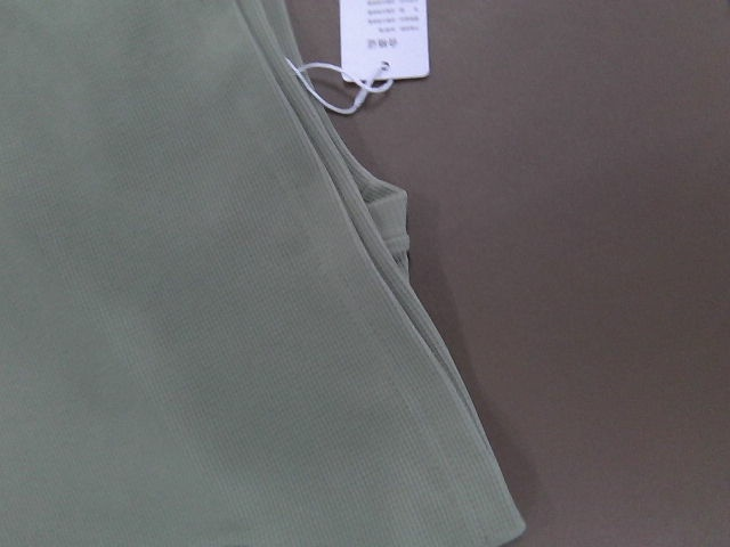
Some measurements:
Measured from the camera, the spot at column 301, row 210 is 241 mm away.
distance from the tag near column 384, row 34 to the shirt near column 171, row 285 is roughly 153 mm
Relative to the camera, the shirt near column 171, row 285 sits at a depth of 245 mm.
The spot at column 35, row 91 and the spot at column 435, row 421 are 247 mm apart.
The camera is separated from the spot at column 697, row 480 by 225 mm.
From where the picture was taken, the tag near column 384, row 34 is about 246 mm away.
In camera coordinates, the spot at column 91, row 205 has a depth of 250 mm.
The z-distance from the camera to the spot at column 35, row 91 is 256 mm.
